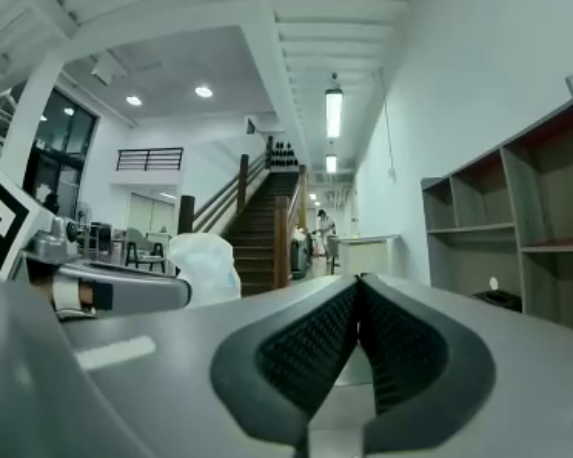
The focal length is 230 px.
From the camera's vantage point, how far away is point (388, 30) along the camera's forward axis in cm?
139.8

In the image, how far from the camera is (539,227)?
372 millimetres

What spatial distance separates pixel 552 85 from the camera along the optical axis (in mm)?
252

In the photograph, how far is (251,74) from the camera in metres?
4.89

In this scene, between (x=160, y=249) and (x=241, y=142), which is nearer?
(x=160, y=249)

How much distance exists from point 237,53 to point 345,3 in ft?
13.13

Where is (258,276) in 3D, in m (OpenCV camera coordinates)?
(-0.374, 0.617, 3.195)

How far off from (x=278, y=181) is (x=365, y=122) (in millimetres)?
3045

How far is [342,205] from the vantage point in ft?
17.33

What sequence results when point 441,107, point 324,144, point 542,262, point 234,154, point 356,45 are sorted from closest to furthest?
point 542,262, point 441,107, point 356,45, point 324,144, point 234,154

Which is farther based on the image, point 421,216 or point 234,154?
point 234,154

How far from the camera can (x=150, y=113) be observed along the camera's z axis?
6709mm

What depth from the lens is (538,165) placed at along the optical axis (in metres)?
0.37

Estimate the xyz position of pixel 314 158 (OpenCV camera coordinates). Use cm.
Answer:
(55.5, -146.7, 472.9)

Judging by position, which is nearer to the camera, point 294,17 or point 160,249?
point 294,17

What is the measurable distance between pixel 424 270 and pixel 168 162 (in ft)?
25.23

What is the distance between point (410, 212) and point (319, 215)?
3.55 metres

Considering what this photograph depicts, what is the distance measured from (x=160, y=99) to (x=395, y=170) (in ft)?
24.06

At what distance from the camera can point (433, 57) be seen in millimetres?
840

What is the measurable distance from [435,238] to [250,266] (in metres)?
2.71

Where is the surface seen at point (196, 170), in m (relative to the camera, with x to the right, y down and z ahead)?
(-1.439, -0.852, 3.671)

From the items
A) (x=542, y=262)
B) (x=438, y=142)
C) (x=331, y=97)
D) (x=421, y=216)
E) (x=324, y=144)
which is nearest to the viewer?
(x=542, y=262)

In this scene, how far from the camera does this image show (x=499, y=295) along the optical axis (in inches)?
22.42
